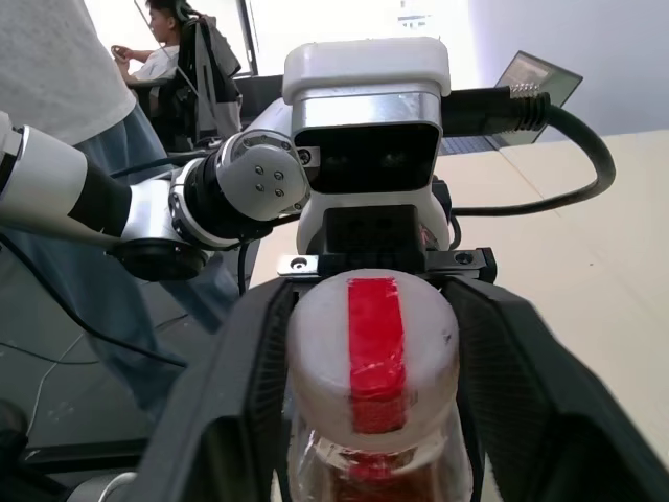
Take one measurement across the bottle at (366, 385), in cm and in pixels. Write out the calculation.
True size ≈ 3.3 cm
Endpoints: (290, 386), (456, 385)
Size in pixels = √((456 − 290)² + (386 − 385)²) = 166 px
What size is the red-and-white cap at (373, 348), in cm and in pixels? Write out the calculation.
True size ≈ 3.9 cm
Endpoints: (373, 270), (373, 451)
Size in pixels = 451 − 270 = 181 px
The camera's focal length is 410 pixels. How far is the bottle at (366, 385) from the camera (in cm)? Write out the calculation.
Distance = focal length × true size / size in pixels = 410 × 3.3 / 166 = 8.2 cm
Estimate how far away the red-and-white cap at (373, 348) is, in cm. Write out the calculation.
Distance = focal length × true size / size in pixels = 410 × 3.9 / 181 = 8.8 cm
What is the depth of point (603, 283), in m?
0.415
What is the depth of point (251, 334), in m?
0.071
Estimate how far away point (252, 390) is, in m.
0.062
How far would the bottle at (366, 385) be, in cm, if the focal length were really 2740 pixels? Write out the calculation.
Distance = focal length × true size / size in pixels = 2740 × 3.3 / 166 = 54.5 cm
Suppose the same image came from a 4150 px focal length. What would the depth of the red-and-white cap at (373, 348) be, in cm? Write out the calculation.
Distance = focal length × true size / size in pixels = 4150 × 3.9 / 181 = 89.4 cm
